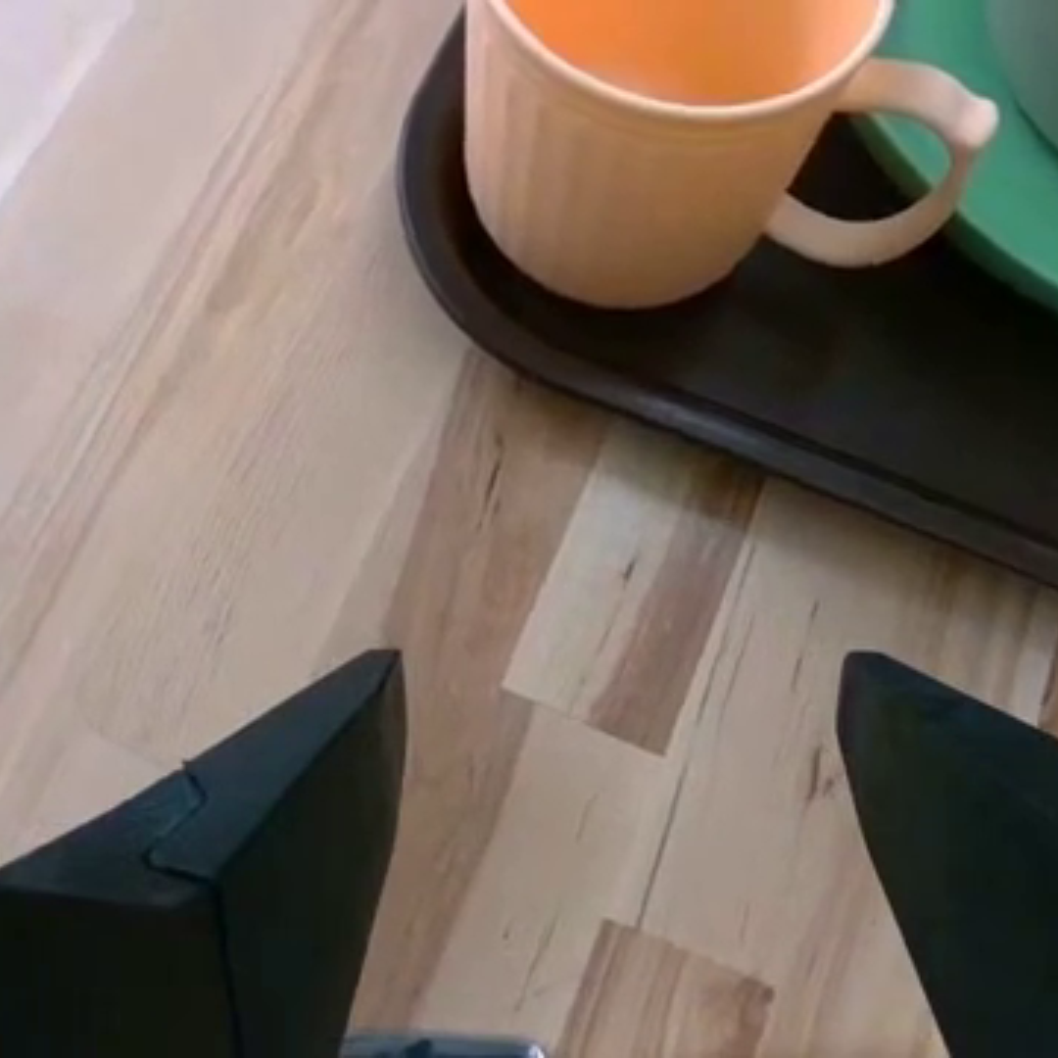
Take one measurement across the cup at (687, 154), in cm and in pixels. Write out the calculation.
True size: about 11.6 cm
Edge pixels: (465, 154), (977, 154)
Size in pixels = 977 - 465 = 512 px
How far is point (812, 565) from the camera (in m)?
0.25
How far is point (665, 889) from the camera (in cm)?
22.8
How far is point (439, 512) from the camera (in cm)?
24.7
